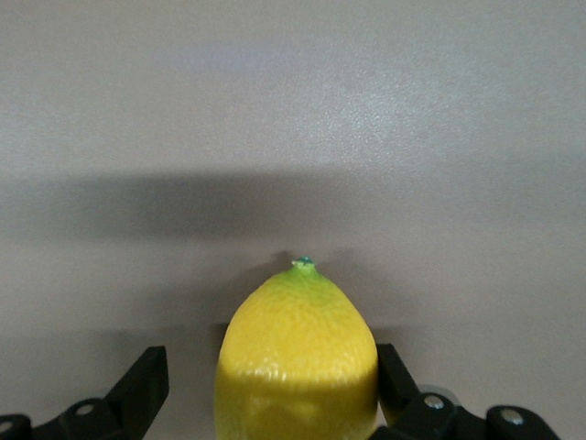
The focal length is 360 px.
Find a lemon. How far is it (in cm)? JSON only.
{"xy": [296, 373], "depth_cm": 11.1}
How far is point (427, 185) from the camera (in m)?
0.156
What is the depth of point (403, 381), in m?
0.119
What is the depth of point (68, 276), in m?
0.164
